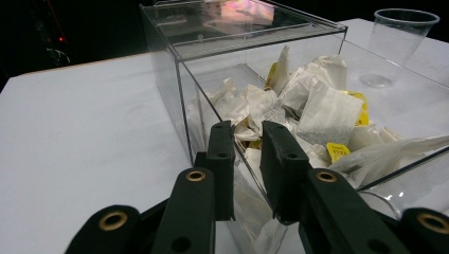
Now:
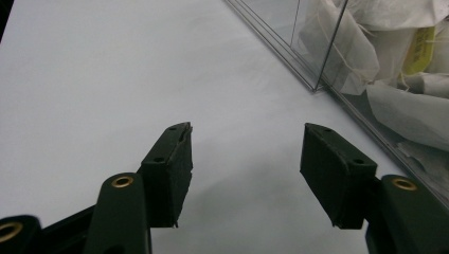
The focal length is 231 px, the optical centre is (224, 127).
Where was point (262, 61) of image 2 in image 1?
[168, 142]
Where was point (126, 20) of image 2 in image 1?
[83, 106]
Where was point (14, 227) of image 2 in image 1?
on the gripper
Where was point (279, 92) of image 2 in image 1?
[171, 166]
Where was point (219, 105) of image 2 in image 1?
[127, 175]
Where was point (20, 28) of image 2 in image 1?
[1, 110]
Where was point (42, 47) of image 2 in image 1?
[14, 126]
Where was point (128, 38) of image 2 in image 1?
[80, 121]
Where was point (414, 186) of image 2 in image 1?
on the gripper
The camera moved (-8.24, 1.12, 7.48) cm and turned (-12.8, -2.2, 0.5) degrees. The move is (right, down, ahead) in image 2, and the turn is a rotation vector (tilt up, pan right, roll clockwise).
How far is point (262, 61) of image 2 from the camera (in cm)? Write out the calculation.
Same point in image 1: (168, 142)
Lens distortion: small
Without the rotation = (168, 142) rotated by (12.8, 2.2, -0.5) degrees = (177, 91)
Shift in x = 177 − 262 = -85 px
Pixels from centre = 177 − 224 = -47 px
Depth = (focal length × move right − pixels from centre × move ahead) / shift = (231 × (-8.24) − (-47) × 7.48) / (-85) = (-1903.44 − (-351.56)) / (-85) = -1551.88 / (-85) = 18.3 cm
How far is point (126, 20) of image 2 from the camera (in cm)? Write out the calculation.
Same point in image 1: (83, 106)
Lens distortion: small
Without the rotation = (83, 106) rotated by (12.8, 2.2, -0.5) degrees = (88, 54)
Shift in x = 88 − 126 = -38 px
Pixels from centre = 88 − 224 = -136 px
Depth = (focal length × move right − pixels from centre × move ahead) / shift = (231 × (-8.24) − (-136) × 7.48) / (-38) = (-1903.44 − (-1017.28)) / (-38) = -886.16 / (-38) = 23.3 cm
